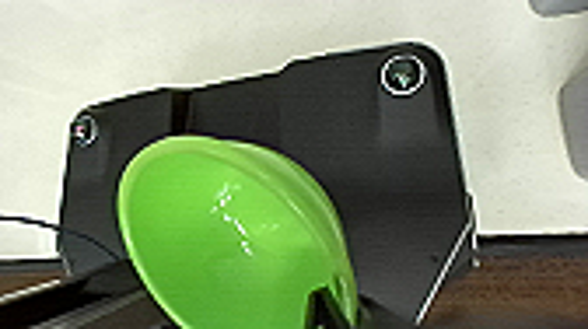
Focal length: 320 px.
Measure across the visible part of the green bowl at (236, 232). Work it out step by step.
Actual size ≈ 10.2 cm
Edge pixels: (124, 232), (341, 232)
Apparent size = 341 − 124 = 217 px
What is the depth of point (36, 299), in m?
0.221
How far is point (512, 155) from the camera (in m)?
0.624
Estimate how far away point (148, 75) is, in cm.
88.9
